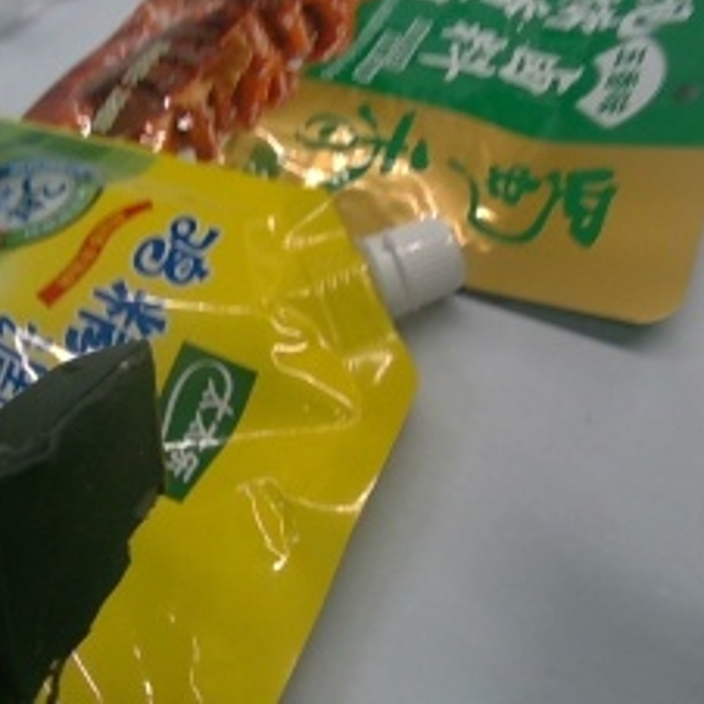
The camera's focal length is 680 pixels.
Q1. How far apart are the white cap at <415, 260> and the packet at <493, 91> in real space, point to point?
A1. 83 mm

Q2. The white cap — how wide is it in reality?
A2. 22 mm

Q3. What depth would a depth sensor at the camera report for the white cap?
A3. 161 mm

